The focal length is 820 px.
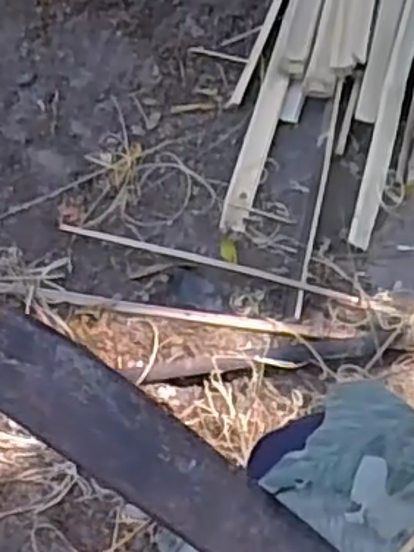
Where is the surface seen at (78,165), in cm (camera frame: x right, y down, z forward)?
(-16.6, -14.1, 106.7)

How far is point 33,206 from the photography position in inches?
40.54

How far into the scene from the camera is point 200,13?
116.0cm

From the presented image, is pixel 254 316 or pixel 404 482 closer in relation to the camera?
pixel 404 482

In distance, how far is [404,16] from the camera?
3.591 feet

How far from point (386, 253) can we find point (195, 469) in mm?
688

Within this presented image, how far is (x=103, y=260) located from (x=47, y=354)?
641mm

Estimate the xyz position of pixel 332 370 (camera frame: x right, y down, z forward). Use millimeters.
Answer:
(139, 106, 908)

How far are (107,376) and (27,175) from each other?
734mm

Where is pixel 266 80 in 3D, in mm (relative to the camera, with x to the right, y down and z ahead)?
(77, -253, 1098)

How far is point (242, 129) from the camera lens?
107.4cm

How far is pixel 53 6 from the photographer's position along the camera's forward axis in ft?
3.826

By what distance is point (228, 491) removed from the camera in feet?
1.139

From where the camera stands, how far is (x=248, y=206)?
1.027 m

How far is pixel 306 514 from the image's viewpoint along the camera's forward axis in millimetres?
354

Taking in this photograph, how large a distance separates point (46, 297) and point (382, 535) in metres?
0.677

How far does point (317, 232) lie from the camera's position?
1002 mm

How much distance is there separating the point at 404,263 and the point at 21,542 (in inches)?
21.18

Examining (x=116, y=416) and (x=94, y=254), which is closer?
(x=116, y=416)

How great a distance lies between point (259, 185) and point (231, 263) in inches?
4.82
